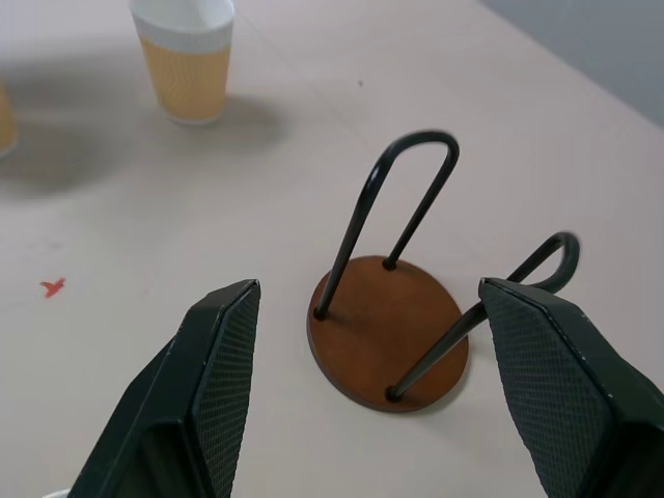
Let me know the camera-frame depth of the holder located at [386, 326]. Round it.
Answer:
Approximately 0.25 m.
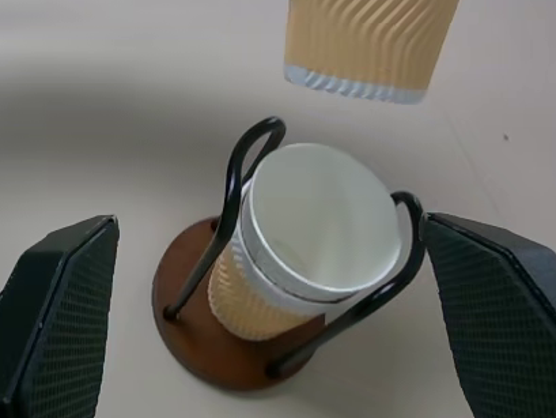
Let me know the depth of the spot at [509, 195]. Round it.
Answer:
Approximately 0.45 m.
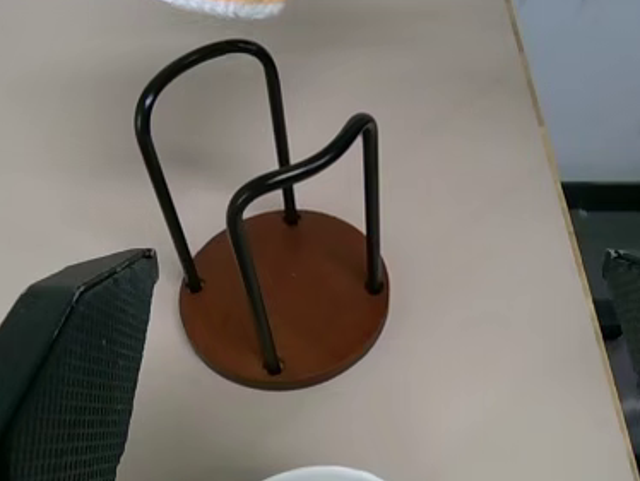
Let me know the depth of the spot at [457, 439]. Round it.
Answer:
Approximately 0.28 m.
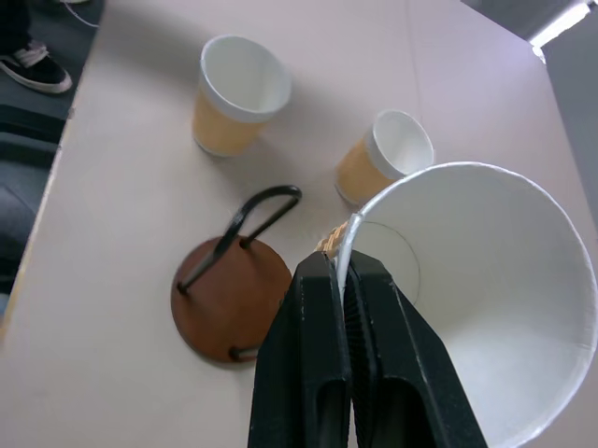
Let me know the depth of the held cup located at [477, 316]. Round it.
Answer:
Approximately 0.13 m.
